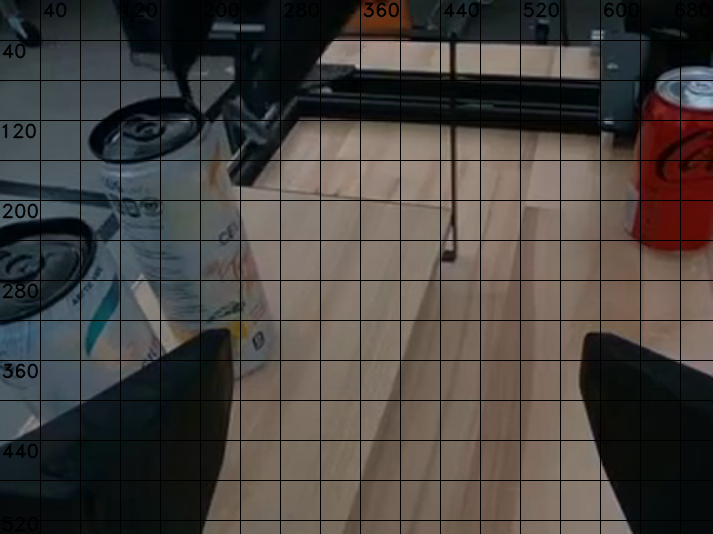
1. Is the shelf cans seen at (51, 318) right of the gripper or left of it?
Left
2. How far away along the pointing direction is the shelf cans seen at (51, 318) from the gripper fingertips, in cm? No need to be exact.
~10 cm
